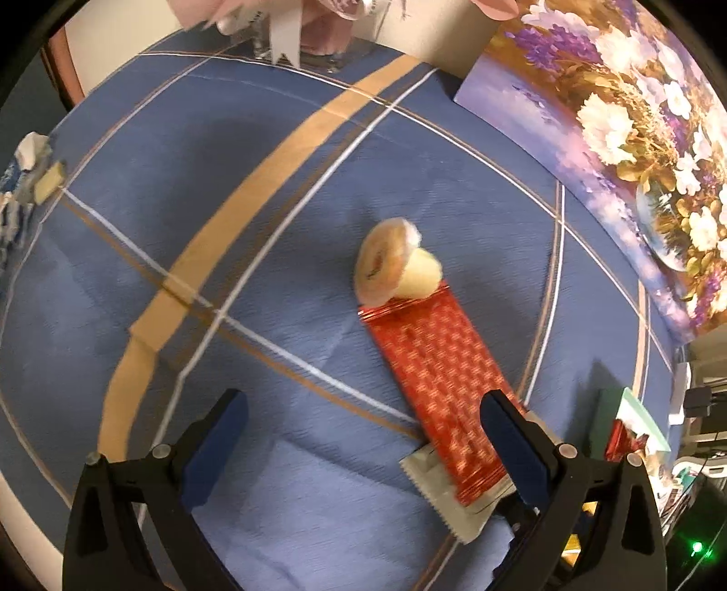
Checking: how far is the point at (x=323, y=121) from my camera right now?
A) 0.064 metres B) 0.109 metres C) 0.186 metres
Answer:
C
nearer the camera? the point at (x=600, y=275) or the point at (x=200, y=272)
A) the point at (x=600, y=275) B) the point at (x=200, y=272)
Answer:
B
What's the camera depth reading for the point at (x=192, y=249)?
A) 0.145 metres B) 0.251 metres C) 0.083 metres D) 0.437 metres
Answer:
A
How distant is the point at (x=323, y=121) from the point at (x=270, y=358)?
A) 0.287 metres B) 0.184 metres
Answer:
B
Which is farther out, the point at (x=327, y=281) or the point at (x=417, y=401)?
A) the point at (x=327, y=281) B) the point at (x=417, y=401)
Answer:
A
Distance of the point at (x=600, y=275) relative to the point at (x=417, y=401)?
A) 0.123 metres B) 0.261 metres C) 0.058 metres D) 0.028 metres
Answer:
B
